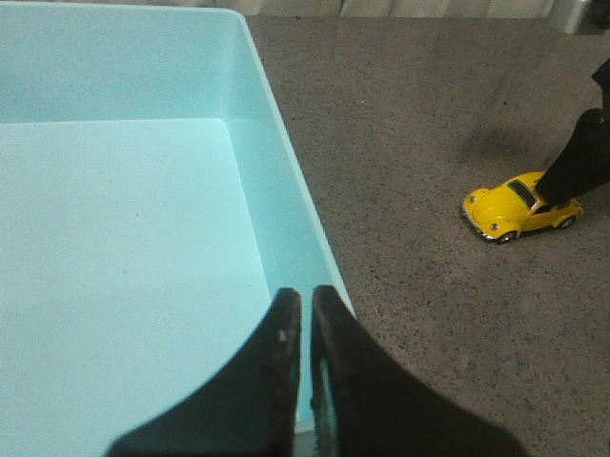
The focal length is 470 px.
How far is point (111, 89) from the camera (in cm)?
38.3
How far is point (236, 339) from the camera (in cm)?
29.2
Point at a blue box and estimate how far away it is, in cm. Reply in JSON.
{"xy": [159, 216], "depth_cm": 34.5}
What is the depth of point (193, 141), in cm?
40.5
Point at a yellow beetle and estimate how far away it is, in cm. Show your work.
Position in the image: (502, 211)
Edges: (514, 177), (528, 230)
Span in the image = sqrt((528 - 514)**2 + (230 - 177)**2) = 55 px
True span ~ 4.7 cm
Distance from the camera = focal length * true span / span in the image = 470 * 4.7 / 55 = 40.2 cm
